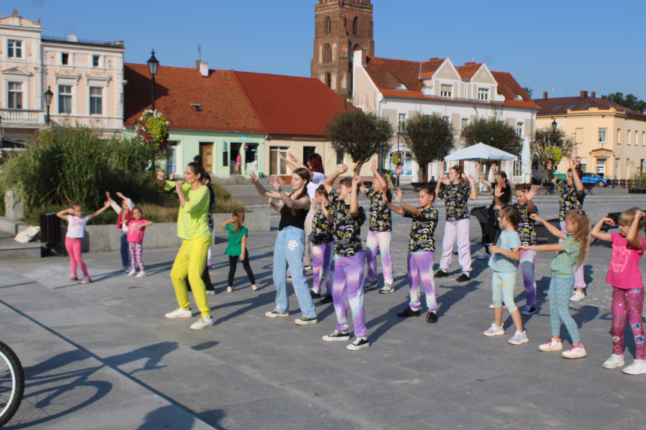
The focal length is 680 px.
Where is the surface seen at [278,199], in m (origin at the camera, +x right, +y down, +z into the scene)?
(-0.56, -0.20, 8.55)

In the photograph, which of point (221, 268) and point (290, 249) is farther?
point (221, 268)

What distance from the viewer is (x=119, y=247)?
14.7 m

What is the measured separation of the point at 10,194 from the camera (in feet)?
55.3

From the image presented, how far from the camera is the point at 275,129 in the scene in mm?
48577

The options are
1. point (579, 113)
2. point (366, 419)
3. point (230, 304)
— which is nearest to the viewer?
point (366, 419)

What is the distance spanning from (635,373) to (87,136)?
14411 millimetres

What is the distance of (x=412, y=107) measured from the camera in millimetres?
55518

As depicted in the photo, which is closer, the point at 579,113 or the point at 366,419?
the point at 366,419

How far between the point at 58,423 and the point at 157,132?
1023 inches

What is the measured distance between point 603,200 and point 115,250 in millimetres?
26428

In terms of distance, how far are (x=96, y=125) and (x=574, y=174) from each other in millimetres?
37823

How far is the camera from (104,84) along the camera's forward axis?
4404 cm

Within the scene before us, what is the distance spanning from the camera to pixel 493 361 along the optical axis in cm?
651

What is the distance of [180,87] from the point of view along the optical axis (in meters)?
47.8

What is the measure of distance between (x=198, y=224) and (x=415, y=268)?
2.69 meters

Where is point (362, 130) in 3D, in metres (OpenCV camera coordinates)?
(2.73, -5.82, 46.67)

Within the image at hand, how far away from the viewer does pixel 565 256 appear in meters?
6.77

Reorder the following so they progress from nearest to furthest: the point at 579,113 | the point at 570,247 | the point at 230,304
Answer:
the point at 570,247 < the point at 230,304 < the point at 579,113

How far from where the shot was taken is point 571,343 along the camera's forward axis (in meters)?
7.20

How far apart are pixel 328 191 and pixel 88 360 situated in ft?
11.8

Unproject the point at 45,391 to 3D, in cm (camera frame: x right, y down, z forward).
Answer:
(-219, 139, 526)
